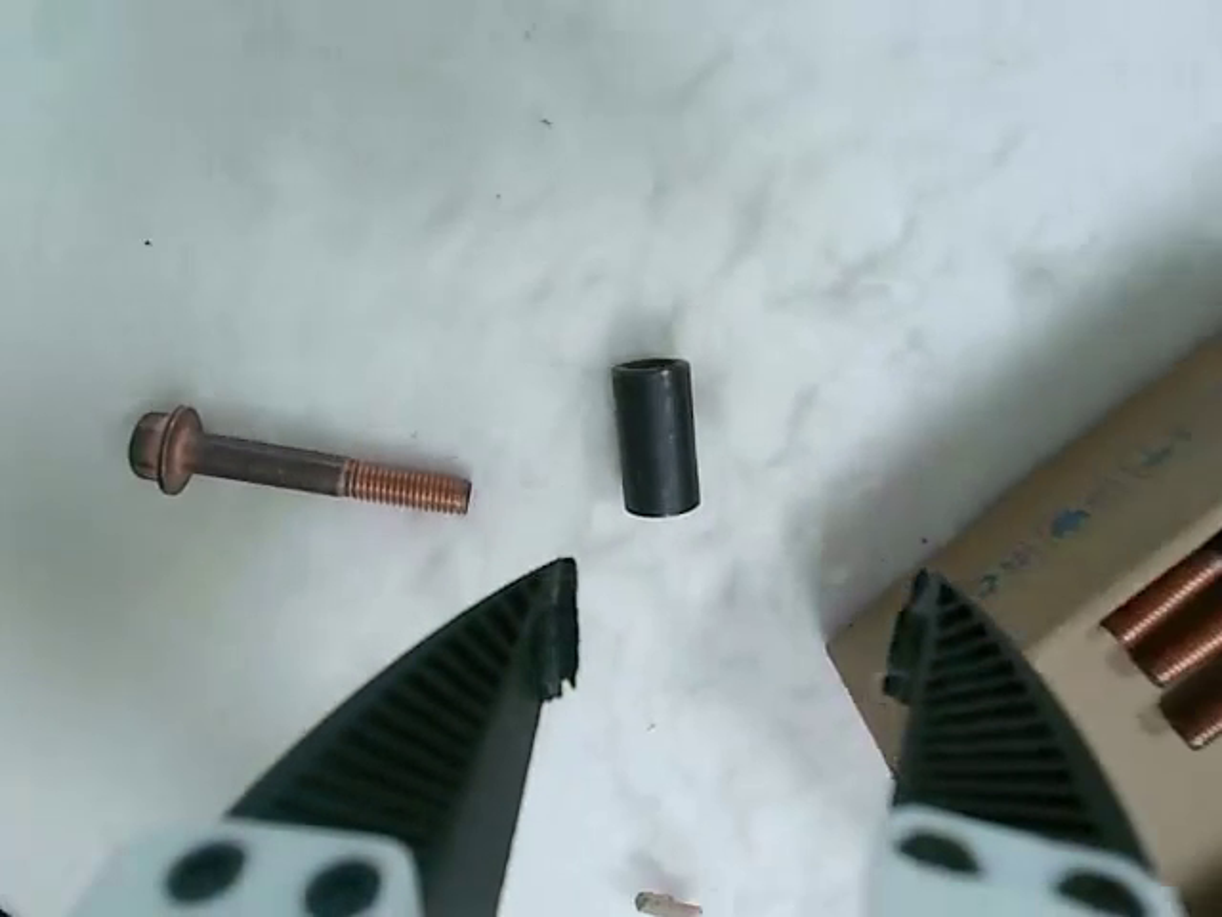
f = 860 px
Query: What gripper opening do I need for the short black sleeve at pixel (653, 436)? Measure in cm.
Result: about 1.7 cm
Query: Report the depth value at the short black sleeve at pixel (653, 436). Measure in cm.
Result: about 18.9 cm
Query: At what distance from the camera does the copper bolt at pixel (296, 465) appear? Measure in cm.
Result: about 19.4 cm
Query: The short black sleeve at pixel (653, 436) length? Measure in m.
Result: about 0.035 m
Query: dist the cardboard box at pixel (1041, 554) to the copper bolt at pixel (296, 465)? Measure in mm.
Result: about 164 mm
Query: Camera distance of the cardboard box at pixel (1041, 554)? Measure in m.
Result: about 0.185 m
